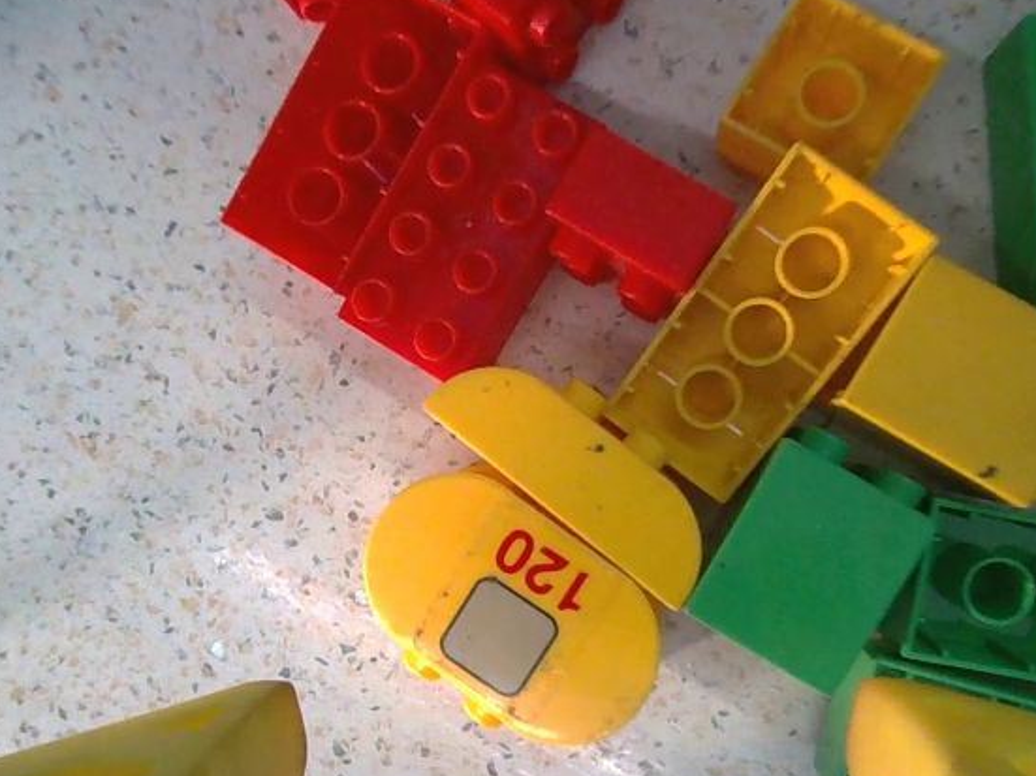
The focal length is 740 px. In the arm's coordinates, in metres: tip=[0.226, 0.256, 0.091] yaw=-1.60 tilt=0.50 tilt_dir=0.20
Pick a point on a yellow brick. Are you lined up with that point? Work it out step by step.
Yellow brick: pixel (843, 79)
Going straight down, the gripper lands at: (604, 631)
Offset right in the picture ~ 0.049 m
Offset up in the picture ~ 0.106 m
Picture right, in the arm's axes = (cos(yaw), sin(yaw)) = (cos(-1.60), sin(-1.60)) = (-0.029, -1.000)
Picture up, in the arm's axes = (-sin(yaw), cos(yaw)) = (1.000, -0.029)
Move = offset right * picture right + offset up * picture up = 0.049 * (-0.029, -1.000) + 0.106 * (1.000, -0.029) = (0.105, -0.052) m
Target = tip + move = (0.226, 0.256) + (0.105, -0.052) = (0.331, 0.204) m
Distance to move = sqrt(0.105**2 + (-0.052)**2) = 0.117 m
Lined up (within 0.02 m)? 0.117 >= 0.02, so no
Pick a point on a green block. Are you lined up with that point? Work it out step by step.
Green block: pixel (820, 545)
Going straight down, the gripper lands at: (604, 631)
Offset right in the picture ~ 0.041 m
Offset up in the picture ~ 0.016 m
Picture right, in the arm's axes = (cos(yaw), sin(yaw)) = (cos(-1.60), sin(-1.60)) = (-0.029, -1.000)
Picture up, in the arm's axes = (-sin(yaw), cos(yaw)) = (1.000, -0.029)
Move = offset right * picture right + offset up * picture up = 0.041 * (-0.029, -1.000) + 0.016 * (1.000, -0.029) = (0.015, -0.041) m
Target = tip + move = (0.226, 0.256) + (0.015, -0.041) = (0.241, 0.215) m
Distance to move = sqrt(0.015**2 + (-0.041)**2) = 0.044 m
Lined up (within 0.02 m)? 0.044 >= 0.02, so no
